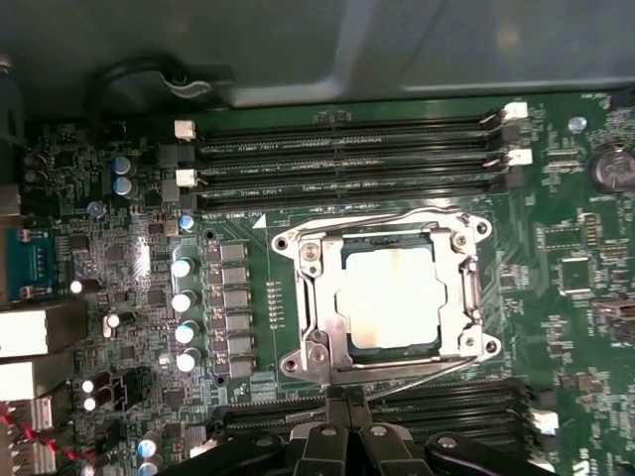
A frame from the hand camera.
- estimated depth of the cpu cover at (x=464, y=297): 17.9 centimetres.
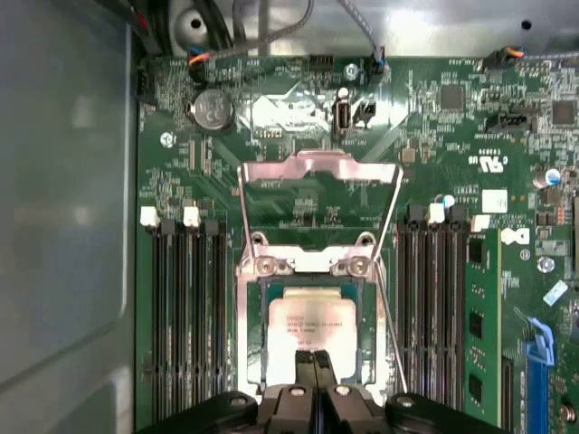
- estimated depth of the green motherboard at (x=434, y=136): 18.5 centimetres.
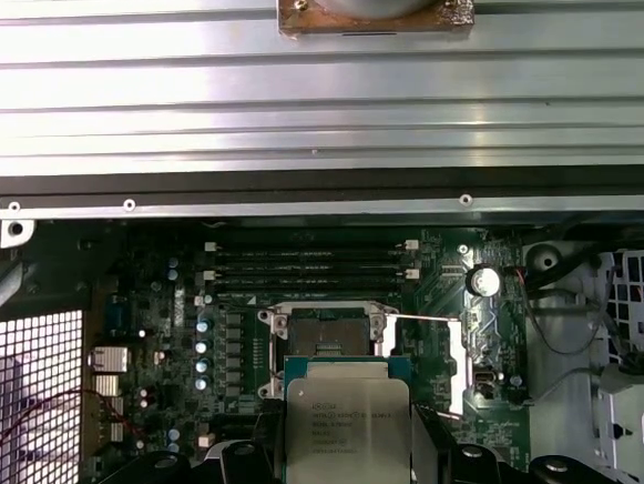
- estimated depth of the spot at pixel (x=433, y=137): 35.3 centimetres.
